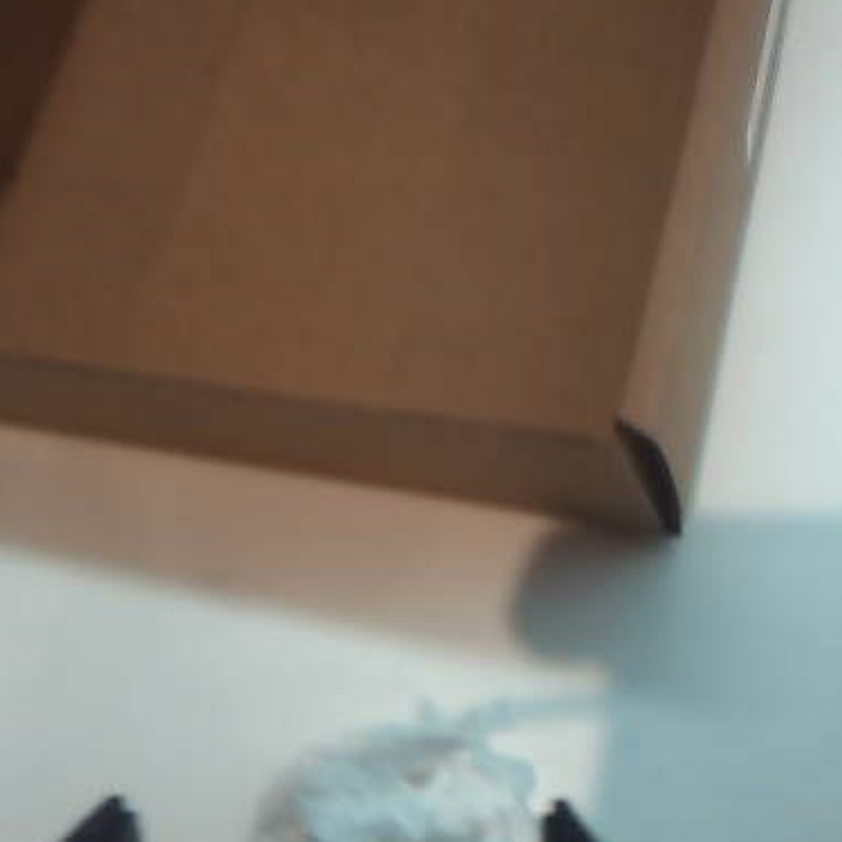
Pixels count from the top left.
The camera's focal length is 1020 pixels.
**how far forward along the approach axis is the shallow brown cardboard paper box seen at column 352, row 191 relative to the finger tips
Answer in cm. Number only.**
17.9

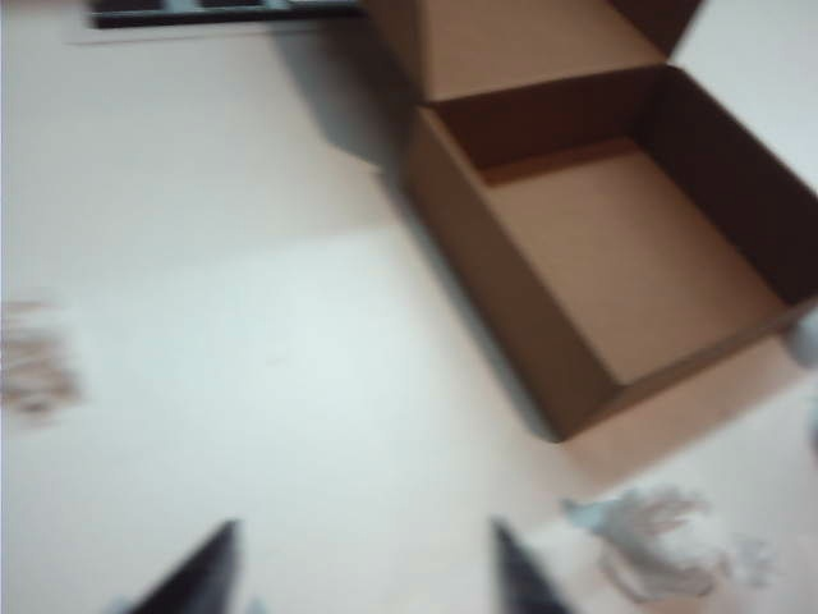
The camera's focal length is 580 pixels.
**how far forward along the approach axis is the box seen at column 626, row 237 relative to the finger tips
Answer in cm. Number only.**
29.0

